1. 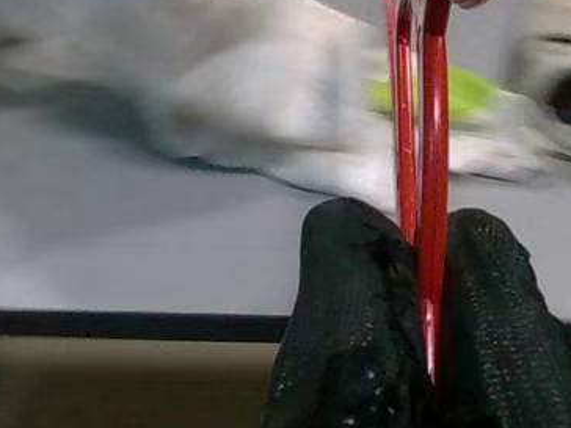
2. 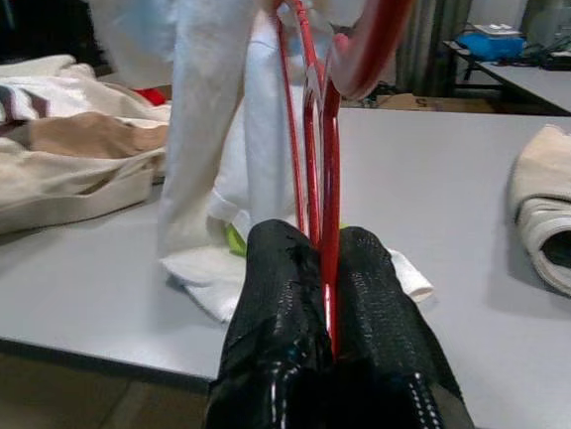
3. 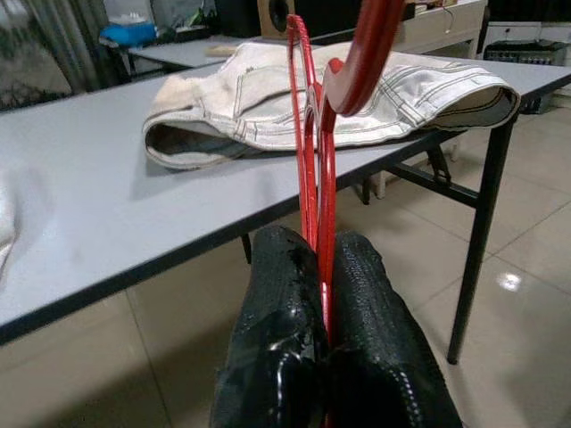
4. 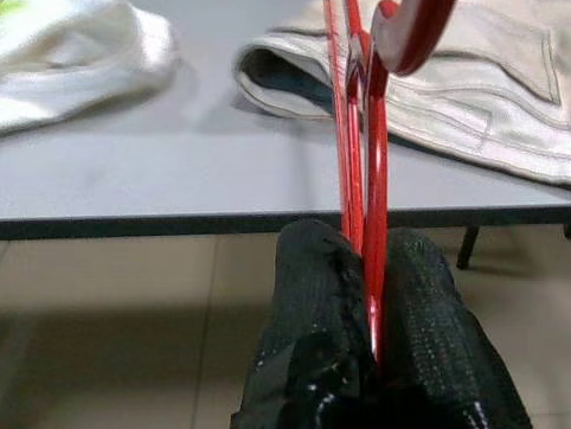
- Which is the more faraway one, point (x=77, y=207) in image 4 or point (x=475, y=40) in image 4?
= point (x=475, y=40) in image 4
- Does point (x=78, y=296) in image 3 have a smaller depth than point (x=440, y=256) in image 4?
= nope
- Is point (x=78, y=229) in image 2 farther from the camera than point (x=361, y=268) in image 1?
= yep
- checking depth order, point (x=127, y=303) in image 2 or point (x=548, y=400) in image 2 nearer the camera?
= point (x=548, y=400) in image 2
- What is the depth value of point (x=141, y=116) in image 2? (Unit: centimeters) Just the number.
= 71.0
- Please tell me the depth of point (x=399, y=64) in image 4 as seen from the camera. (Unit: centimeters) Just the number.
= 6.2
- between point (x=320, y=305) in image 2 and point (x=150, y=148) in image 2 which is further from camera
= point (x=150, y=148) in image 2
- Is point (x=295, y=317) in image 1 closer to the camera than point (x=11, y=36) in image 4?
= yep
